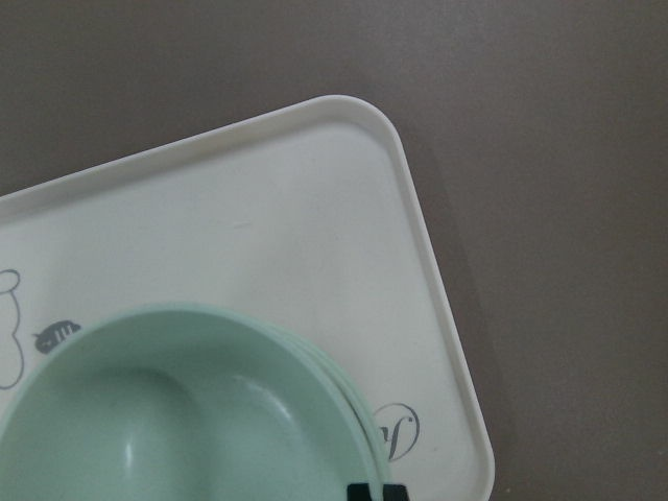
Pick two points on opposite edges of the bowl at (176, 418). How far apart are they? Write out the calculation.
Real size ≈ 14.4 cm
Edge pixels: (16, 405), (360, 405)
Apparent size = 360 - 16 = 344 px
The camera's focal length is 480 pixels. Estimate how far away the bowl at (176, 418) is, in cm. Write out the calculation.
Distance from the camera = focal length * real size / apparent size = 480 * 14.4 / 344 = 20.1 cm
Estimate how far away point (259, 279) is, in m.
0.252
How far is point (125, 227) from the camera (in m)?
0.260
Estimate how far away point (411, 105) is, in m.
0.251
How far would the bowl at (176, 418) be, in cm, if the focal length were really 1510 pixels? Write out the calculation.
Distance from the camera = focal length * real size / apparent size = 1510 * 14.4 / 344 = 63.2 cm
